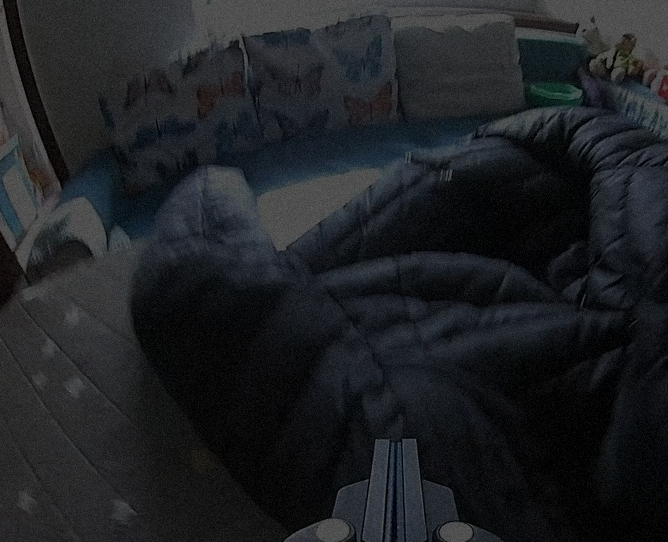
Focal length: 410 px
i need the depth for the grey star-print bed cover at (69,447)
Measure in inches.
about 10.4 inches
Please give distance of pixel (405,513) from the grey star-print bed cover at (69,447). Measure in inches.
about 12.4 inches
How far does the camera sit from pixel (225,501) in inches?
about 9.4 inches
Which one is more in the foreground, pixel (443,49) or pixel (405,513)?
pixel (405,513)
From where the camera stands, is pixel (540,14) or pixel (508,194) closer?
pixel (508,194)
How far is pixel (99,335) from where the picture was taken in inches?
about 12.9 inches
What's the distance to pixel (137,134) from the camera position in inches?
about 53.7 inches
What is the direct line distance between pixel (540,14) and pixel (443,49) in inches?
about 49.4 inches
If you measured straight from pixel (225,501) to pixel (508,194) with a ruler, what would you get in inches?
about 12.7 inches
